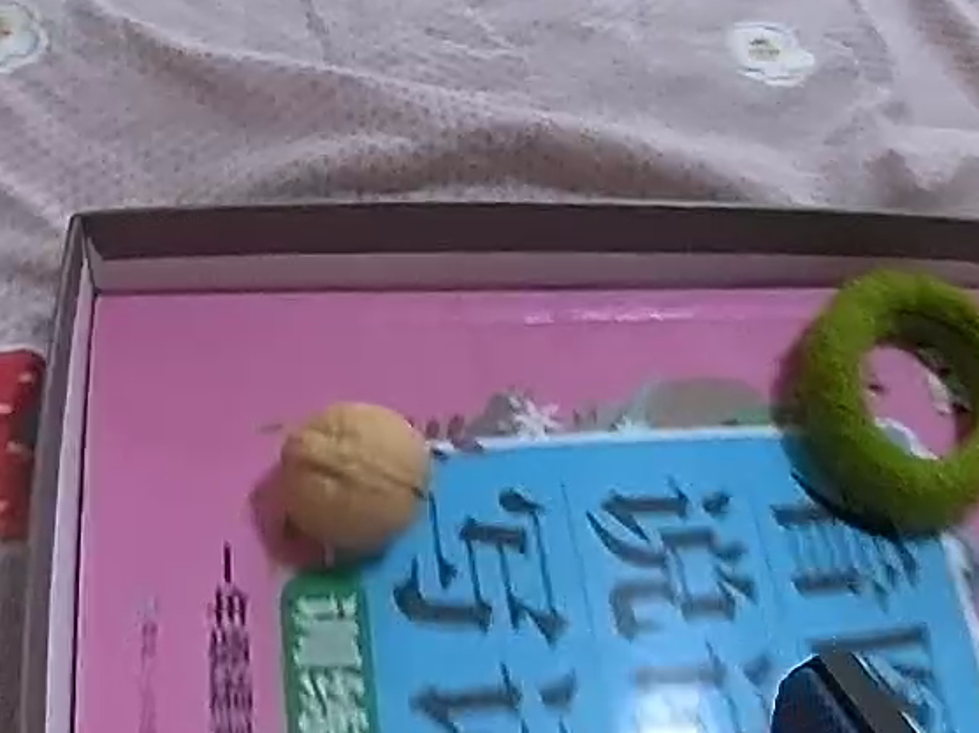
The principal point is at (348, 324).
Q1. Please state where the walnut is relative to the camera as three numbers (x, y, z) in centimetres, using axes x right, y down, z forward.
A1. (0.3, 2.7, 23.5)

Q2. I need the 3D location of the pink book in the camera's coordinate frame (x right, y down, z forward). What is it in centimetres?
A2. (4.2, 8.4, 22.8)

